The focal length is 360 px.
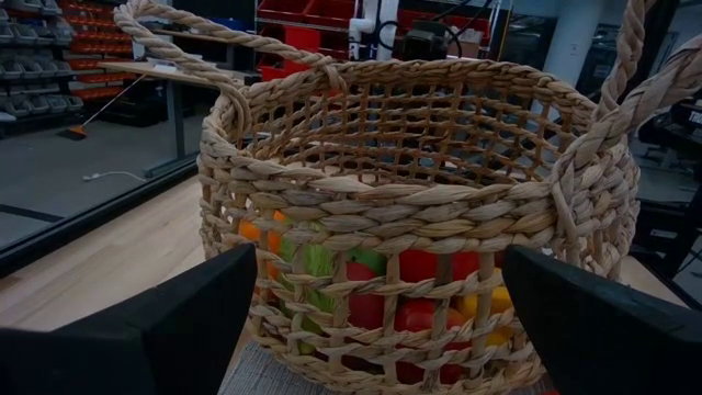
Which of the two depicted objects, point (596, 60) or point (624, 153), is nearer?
point (624, 153)

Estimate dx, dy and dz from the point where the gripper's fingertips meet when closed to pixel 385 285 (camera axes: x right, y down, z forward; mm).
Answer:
(5, 21, 57)

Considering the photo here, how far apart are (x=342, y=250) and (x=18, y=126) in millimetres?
4754

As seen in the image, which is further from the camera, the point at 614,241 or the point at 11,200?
the point at 11,200

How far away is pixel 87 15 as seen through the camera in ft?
12.766

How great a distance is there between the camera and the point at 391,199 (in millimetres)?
151

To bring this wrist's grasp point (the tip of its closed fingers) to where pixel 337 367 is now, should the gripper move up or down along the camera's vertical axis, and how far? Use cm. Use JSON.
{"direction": "down", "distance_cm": 7.2}

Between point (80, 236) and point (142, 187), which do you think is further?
point (142, 187)

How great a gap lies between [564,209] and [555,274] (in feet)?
0.249

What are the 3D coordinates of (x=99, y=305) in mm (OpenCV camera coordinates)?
(-232, 95, 321)

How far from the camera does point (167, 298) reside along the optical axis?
0.225 feet

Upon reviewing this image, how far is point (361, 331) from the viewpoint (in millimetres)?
179

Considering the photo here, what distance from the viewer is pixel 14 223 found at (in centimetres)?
210.2

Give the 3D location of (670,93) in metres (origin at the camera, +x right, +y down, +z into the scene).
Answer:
(0.107, -0.036, 0.118)

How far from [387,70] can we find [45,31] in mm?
4714

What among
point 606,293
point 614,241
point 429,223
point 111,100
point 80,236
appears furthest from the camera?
point 111,100

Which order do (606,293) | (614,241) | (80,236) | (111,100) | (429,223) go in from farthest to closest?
1. (111,100)
2. (80,236)
3. (614,241)
4. (429,223)
5. (606,293)

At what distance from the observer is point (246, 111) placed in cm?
26.3

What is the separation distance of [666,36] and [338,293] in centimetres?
72.2

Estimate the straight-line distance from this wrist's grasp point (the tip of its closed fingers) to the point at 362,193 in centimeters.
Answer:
4.8

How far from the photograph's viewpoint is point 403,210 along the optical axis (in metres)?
0.151

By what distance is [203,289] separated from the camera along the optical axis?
75 mm

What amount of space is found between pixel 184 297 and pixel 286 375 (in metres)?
0.232

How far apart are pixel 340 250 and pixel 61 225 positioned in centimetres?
40.0

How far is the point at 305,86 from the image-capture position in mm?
323

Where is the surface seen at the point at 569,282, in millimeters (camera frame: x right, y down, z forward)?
(49, 18, 80)

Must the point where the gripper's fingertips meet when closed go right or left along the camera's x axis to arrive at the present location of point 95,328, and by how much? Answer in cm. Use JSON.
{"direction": "left", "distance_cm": 5.2}
